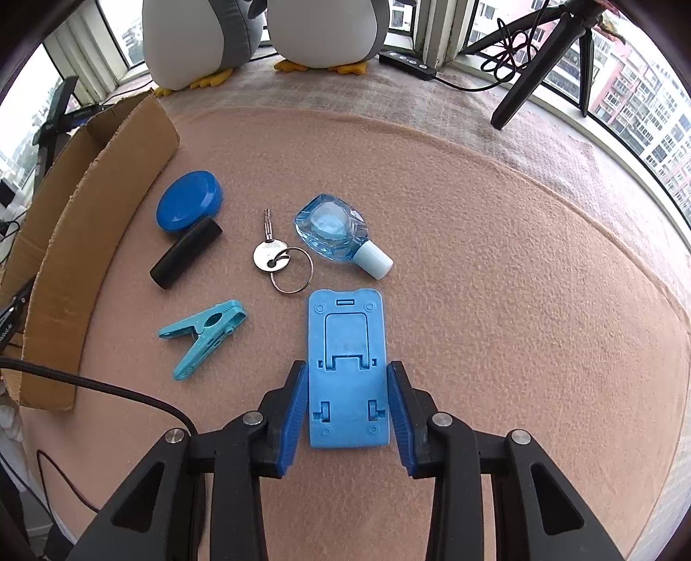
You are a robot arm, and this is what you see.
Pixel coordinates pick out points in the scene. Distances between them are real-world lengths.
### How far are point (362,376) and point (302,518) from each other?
8.8 cm

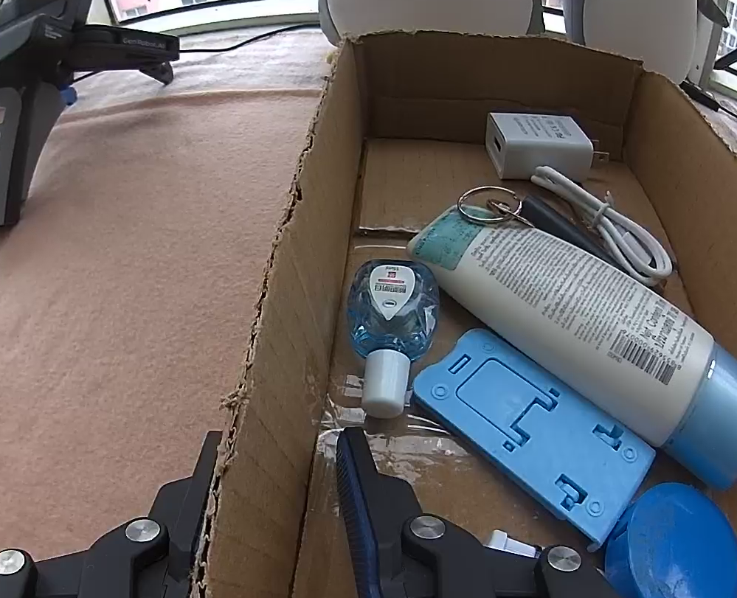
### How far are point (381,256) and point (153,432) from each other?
10.8 cm

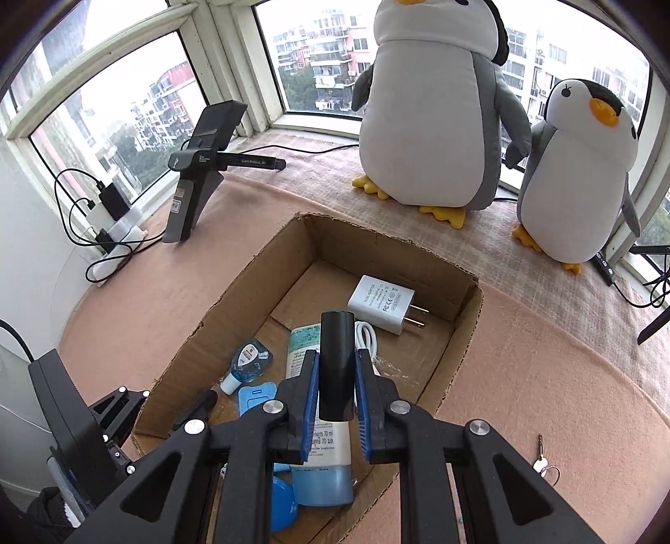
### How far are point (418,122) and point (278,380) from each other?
27.3 cm

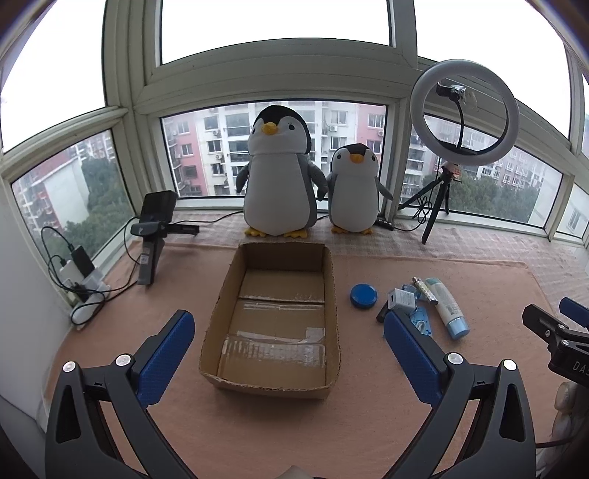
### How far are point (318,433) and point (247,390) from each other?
11.0 cm

